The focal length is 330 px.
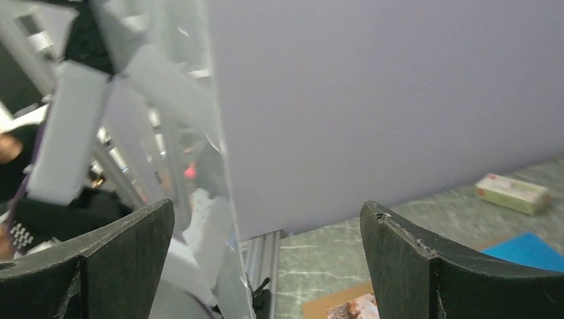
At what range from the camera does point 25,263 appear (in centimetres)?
7.7

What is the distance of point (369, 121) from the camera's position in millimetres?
736

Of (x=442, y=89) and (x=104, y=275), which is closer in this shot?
(x=104, y=275)

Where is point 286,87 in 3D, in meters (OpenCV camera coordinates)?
(0.009, -0.153, 0.708)

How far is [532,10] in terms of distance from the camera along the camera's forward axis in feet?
2.05

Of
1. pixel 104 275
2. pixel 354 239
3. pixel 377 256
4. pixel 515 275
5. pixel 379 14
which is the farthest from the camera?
pixel 354 239

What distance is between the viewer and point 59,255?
0.08 meters

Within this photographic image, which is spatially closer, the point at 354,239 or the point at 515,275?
the point at 515,275

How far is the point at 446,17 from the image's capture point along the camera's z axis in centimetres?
63.5

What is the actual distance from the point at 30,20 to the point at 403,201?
3.072 ft

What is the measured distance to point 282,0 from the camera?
24.92 inches

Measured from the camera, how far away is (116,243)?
9.7 cm

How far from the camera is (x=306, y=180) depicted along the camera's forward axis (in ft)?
2.65

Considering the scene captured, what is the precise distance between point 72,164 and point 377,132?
1.923 feet

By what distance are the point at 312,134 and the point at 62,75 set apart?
1.633 feet

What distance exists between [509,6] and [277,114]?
488 mm

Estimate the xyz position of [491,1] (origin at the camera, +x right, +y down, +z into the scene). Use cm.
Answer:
(39.0, -29.5, 62.1)

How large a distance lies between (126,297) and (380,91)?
680 mm

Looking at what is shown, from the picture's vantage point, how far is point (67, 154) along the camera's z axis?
406 millimetres

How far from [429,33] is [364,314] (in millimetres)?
544

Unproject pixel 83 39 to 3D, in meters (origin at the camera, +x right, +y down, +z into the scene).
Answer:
(-0.225, -0.136, 0.374)

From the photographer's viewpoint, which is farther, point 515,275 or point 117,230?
point 117,230

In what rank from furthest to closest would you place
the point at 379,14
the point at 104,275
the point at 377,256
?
the point at 379,14 > the point at 377,256 > the point at 104,275
